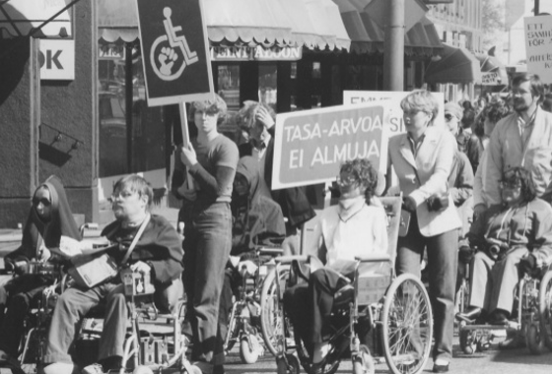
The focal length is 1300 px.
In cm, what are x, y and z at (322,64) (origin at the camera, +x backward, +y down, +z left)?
(-2827, -267, -102)

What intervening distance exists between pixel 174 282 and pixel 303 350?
94cm

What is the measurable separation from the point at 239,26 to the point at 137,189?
11.0 metres

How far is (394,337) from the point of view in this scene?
8.20m

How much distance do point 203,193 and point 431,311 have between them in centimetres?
167

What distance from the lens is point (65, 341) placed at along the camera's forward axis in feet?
24.5

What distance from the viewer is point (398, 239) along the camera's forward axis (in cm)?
875

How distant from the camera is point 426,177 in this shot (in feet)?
28.4

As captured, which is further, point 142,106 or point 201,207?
point 142,106

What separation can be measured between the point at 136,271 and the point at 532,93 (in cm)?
357

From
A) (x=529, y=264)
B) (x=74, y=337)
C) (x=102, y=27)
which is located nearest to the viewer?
(x=74, y=337)

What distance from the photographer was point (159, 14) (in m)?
8.59

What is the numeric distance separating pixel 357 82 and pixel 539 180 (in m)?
21.0

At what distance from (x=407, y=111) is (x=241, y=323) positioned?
2001 mm

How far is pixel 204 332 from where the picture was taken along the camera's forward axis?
27.5ft

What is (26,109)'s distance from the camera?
1643cm

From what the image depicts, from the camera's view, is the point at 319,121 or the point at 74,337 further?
the point at 319,121

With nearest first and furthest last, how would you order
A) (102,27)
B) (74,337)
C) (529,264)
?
(74,337) < (529,264) < (102,27)

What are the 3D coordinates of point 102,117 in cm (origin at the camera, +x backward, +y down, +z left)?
(-2005, -107, 269)

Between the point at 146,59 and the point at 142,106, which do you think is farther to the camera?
the point at 142,106

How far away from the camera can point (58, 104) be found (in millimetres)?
18350

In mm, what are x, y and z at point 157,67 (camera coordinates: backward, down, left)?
(-8608, -793, 787)

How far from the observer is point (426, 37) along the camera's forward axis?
26.7m
